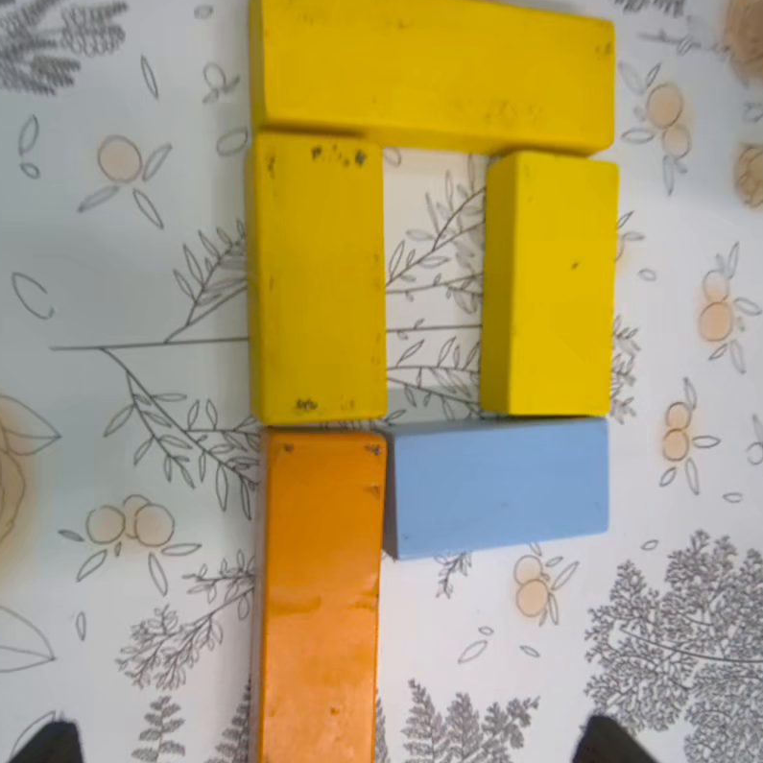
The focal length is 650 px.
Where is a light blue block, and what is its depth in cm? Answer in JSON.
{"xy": [485, 485], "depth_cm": 15.9}
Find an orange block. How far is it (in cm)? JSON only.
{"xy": [324, 468], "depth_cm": 14.6}
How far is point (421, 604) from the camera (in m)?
0.171
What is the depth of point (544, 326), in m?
0.161
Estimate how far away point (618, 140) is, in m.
0.181
